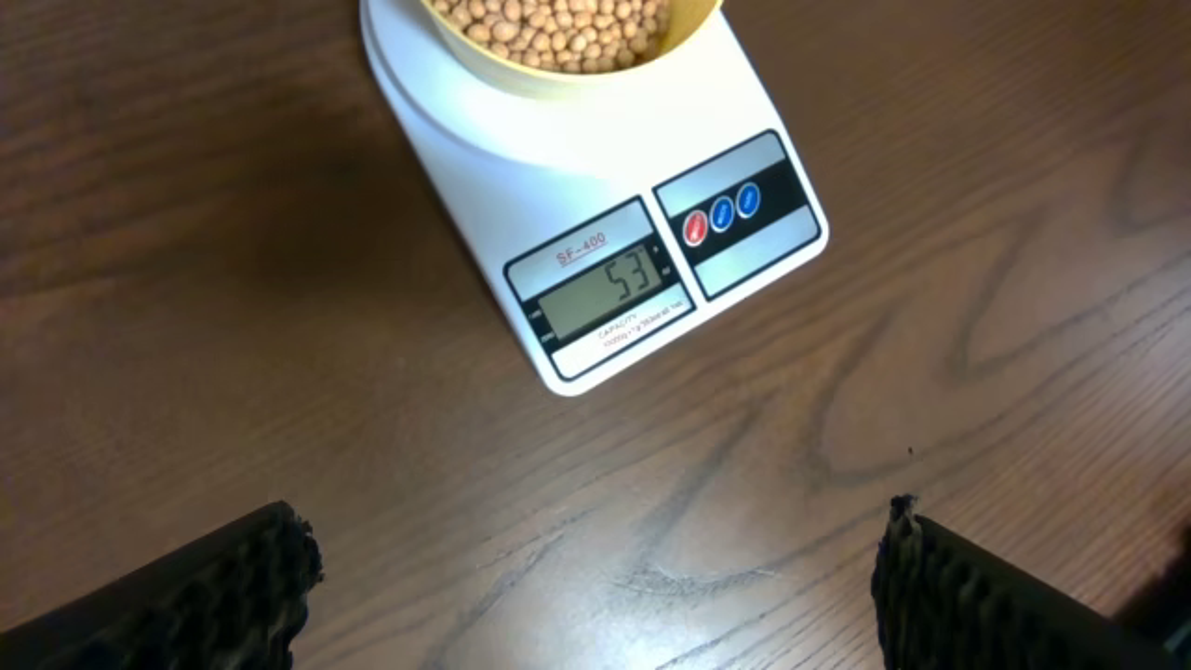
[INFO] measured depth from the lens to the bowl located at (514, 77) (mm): 199
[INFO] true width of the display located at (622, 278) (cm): 2
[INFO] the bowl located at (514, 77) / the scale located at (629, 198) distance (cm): 7
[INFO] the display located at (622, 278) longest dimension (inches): 2
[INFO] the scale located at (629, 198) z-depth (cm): 25
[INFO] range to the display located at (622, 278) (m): 0.25
